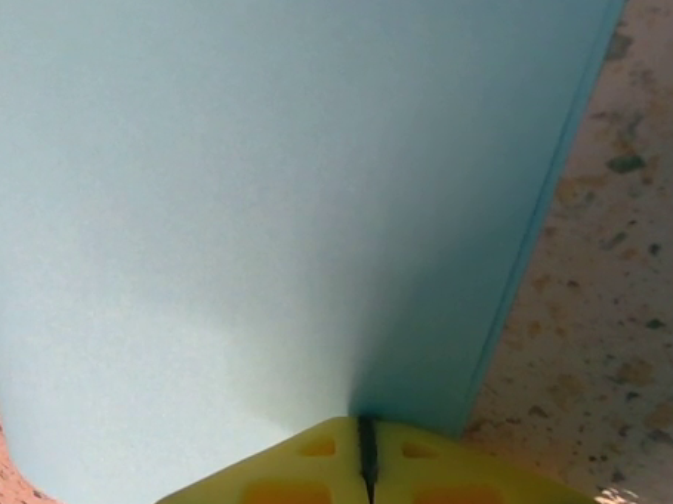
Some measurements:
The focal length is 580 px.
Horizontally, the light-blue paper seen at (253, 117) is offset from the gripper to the left.
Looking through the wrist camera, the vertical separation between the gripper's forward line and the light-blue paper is 5 cm up.
